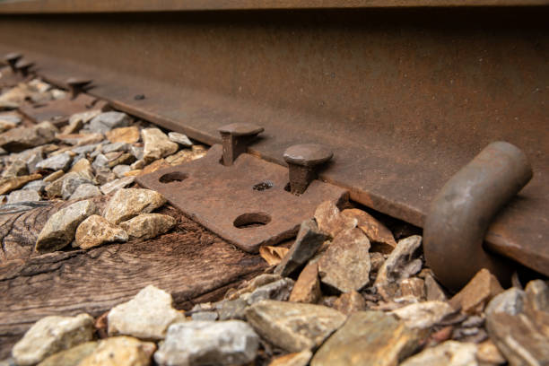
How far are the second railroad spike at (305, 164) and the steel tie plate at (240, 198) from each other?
Approximately 6.7 cm.
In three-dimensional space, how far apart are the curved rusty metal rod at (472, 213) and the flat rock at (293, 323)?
Approximately 12.9 cm.
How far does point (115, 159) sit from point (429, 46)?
Approximately 35.8 cm.
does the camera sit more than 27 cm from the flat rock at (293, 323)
Yes.
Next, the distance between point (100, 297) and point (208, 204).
Approximately 14.1 cm.
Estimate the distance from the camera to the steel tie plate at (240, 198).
Approximately 60.9 cm.
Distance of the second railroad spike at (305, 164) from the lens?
Approximately 57.6 cm.
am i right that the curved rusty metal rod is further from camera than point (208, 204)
No.
